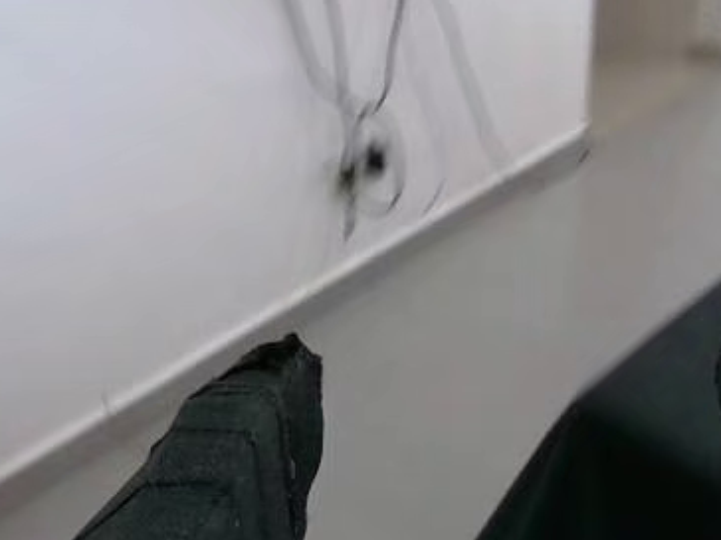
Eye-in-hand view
- how far away is point (218,539) from the camera in this shot
Answer in cm. Answer in JSON.
- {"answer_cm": 6.8}
- Guess how far point (232,420) is from the lens. Answer in cm. Answer in JSON.
- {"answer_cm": 8.2}
- the depth at point (618,499) in cm? Answer in JSON.
- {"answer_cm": 25.7}
- the depth at point (175,537) in cm? Answer in JSON.
- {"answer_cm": 6.7}
- Camera distance of point (167,539) in cm? Answer in JSON.
- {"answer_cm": 6.6}
- Estimate depth: point (240,333). Answer in cm. Answer in JSON.
- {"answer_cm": 153.2}
